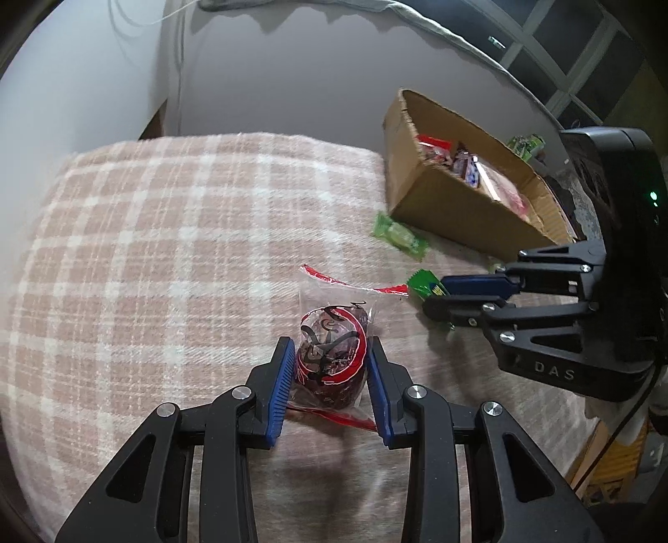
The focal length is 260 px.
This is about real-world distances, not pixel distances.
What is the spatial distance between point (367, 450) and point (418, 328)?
0.085 meters

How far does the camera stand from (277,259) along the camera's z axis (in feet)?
0.513

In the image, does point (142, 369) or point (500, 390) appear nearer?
point (142, 369)

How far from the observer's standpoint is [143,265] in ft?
0.416

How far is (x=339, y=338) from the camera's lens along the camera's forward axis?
0.325 feet

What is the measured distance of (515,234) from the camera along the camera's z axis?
7.22 inches

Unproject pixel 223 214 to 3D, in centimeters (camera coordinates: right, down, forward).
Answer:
(-7.1, -4.3, 15.9)

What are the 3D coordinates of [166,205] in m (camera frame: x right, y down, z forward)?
(-0.114, -0.051, 0.149)

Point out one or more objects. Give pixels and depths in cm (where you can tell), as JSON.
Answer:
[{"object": "light green candy", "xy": [400, 237], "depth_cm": 19.4}, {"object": "clear-and-red wrapped dark snack", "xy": [332, 355]}, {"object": "pink plaid cloth", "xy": [146, 251], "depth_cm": 13.1}, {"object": "cardboard box", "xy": [451, 209], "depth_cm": 17.7}, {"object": "small green packet", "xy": [527, 144], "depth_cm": 62.3}]

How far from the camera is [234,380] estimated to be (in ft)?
0.382

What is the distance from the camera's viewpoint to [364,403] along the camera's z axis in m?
0.120

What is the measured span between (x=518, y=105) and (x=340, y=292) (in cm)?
94.5

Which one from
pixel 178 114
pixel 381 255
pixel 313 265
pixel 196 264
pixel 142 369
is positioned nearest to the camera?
pixel 142 369

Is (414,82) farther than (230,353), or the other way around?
(414,82)

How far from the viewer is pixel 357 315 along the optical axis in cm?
10.7

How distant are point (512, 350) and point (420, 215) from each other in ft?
0.441

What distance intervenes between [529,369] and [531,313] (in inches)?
1.10

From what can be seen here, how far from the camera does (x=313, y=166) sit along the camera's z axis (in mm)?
205
